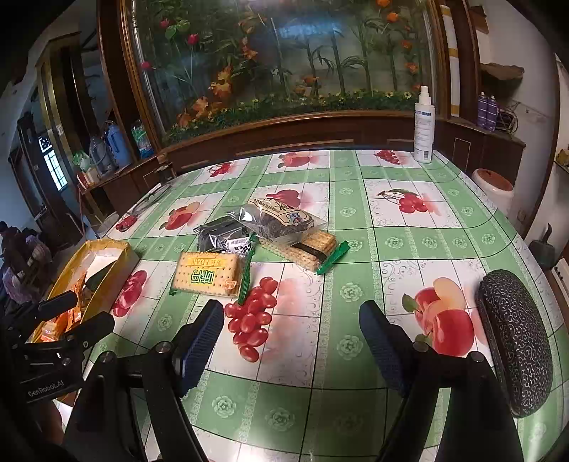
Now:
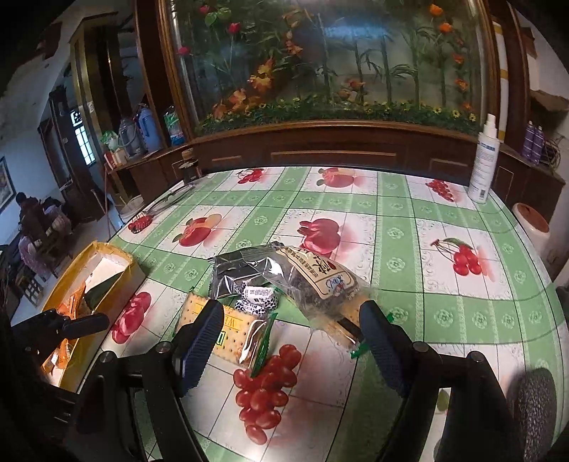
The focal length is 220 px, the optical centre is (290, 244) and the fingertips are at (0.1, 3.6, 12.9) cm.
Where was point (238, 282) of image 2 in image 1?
[221, 238]
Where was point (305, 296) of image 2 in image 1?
[273, 232]
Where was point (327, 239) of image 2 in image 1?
[289, 202]
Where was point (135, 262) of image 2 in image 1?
[130, 246]
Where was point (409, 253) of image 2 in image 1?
[359, 203]
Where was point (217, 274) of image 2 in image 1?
[203, 236]
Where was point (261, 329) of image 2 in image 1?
[243, 265]
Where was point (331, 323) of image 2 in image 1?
[296, 251]
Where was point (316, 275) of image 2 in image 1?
[278, 212]
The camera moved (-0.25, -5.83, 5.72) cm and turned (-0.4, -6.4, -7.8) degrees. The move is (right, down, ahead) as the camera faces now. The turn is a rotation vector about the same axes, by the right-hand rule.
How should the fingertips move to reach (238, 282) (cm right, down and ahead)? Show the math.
Same point in image 1: (221, 238)
Lens distortion: small
Corrected for the turn = (221, 238) rotated by (0.4, 6.4, 7.8) degrees = (249, 229)
Disparity in y = 229 - 282 = -53 px
Pixels from centre = 229 - 244 = -15 px
Depth = (focal length * move down - pixels from centre * move ahead) / disparity = (220 * (-5.83) - (-15) * 5.72) / (-53) = (-1282.6 - (-85.8)) / (-53) = -1196.8 / (-53) = 22.6 cm
Right of the camera ≈ -5.5 cm
Down from the camera ≈ 4.0 cm
From the fingertips = (right, down, depth) - fingertips = (-5.5, 4.0, 22.6) - (0.1, 3.6, 12.9) = (-5.6, 0.4, 9.7) cm
Would closing now pinch that exact spot? no
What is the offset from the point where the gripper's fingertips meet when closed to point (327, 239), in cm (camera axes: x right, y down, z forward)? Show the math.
Same point in image 1: (289, 202)
Lens distortion: small
Corrected for the turn = (289, 202) rotated by (0.4, 6.4, 7.8) degrees = (319, 202)
Disparity in y = 202 - 239 = -37 px
Pixels from centre = 202 - 244 = -42 px
Depth = (focal length * move down - pixels from centre * move ahead) / disparity = (220 * (-5.83) - (-42) * 5.72) / (-37) = (-1282.6 - (-240.24)) / (-37) = -1042.36 / (-37) = 28.2 cm
Right of the camera = (x - centre x) * depth / focal length = (327 - 290) * 28.2 / 220 = 4.7 cm
Down from the camera = (y - centre y) * depth / focal length = (239 - 244) * 28.2 / 220 = -0.6 cm
From the fingertips = (right, down, depth) - fingertips = (4.7, -0.6, 28.2) - (0.1, 3.6, 12.9) = (4.6, -4.2, 15.3) cm
Would closing now pinch that exact spot? no
